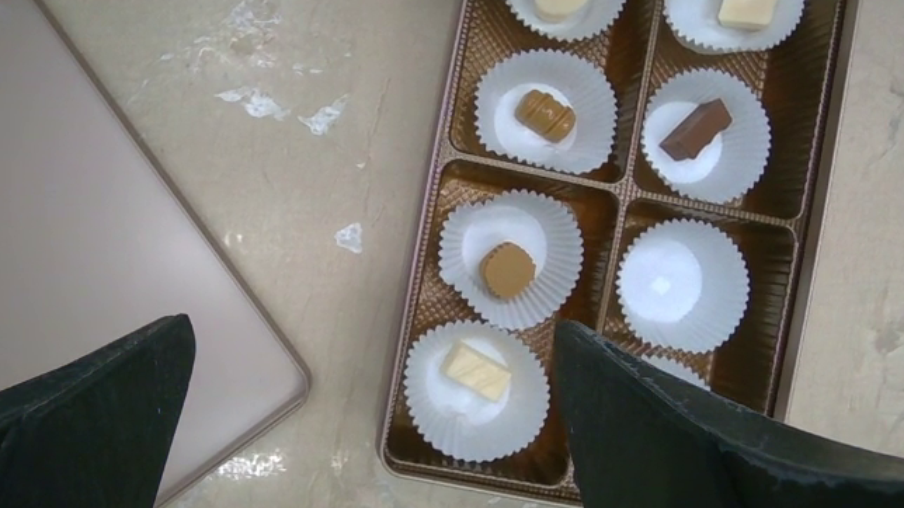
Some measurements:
1. How far are the pincers' tips from the brown eight-compartment box @ [618, 199], in inches?
7.9
